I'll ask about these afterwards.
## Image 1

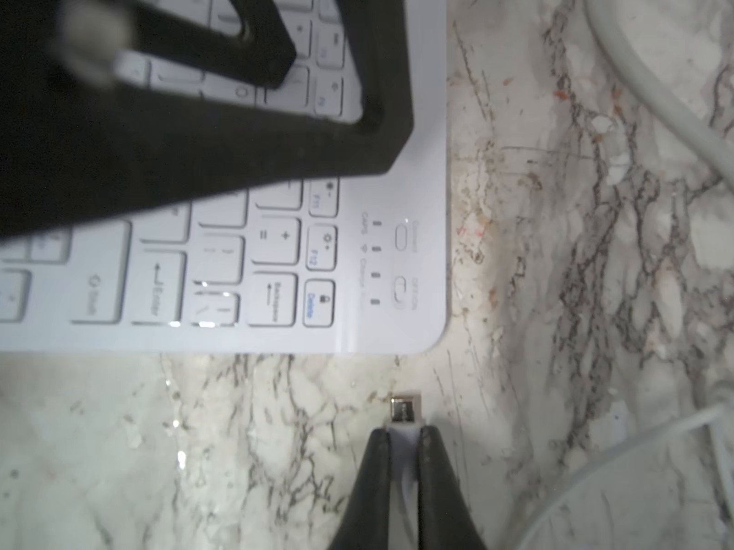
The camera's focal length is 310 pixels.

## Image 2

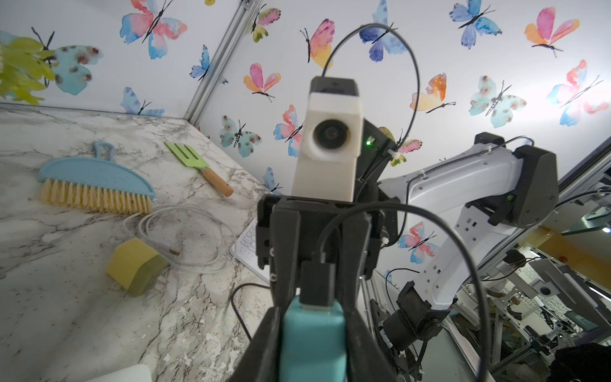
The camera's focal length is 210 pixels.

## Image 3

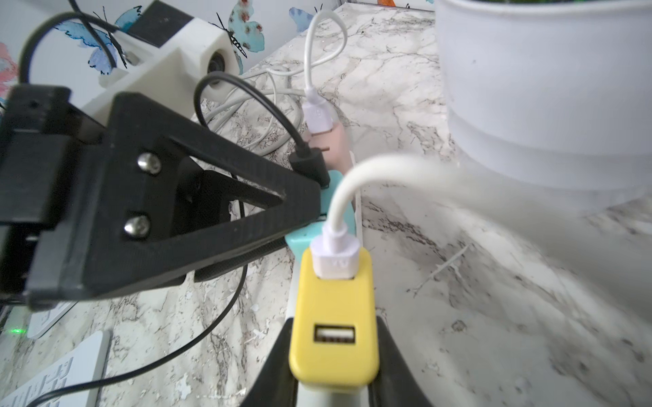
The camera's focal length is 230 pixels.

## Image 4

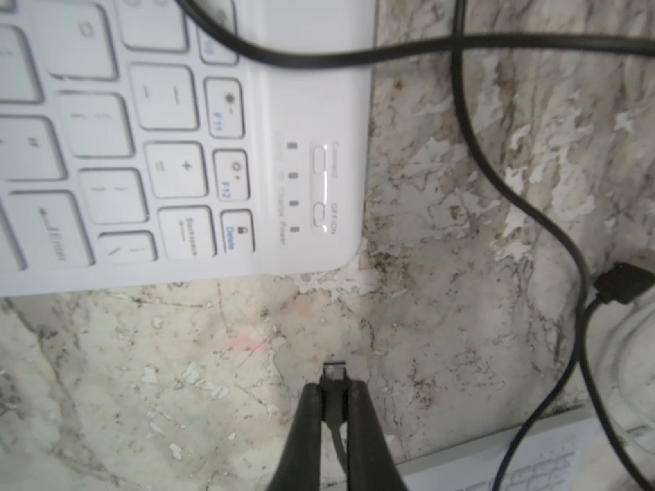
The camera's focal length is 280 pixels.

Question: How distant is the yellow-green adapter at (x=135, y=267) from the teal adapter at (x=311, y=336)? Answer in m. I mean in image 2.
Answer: Around 0.247 metres, point to point.

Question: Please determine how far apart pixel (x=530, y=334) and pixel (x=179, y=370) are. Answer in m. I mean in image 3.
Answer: About 0.229 metres apart.

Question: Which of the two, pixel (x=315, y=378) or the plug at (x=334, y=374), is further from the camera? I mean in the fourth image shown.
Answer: Pixel (x=315, y=378), it's more distant.

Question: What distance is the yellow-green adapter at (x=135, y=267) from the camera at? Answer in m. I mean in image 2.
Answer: It's roughly 0.230 metres from the lens.

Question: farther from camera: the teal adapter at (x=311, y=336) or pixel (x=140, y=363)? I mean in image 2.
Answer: That's pixel (x=140, y=363).

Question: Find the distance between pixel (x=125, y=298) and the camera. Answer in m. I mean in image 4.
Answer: 0.091 metres from the camera.

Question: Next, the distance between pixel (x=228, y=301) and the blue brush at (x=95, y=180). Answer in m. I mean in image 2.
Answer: Looks like 0.255 metres.

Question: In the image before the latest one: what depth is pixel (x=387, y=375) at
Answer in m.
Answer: It's roughly 0.065 metres from the lens.

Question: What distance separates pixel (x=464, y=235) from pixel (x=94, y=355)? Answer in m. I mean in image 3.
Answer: I'd say 0.321 metres.

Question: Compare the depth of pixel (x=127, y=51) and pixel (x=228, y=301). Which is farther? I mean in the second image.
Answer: That would be pixel (x=127, y=51).

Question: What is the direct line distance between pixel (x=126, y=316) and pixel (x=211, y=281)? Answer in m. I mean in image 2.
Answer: It's about 0.106 metres.

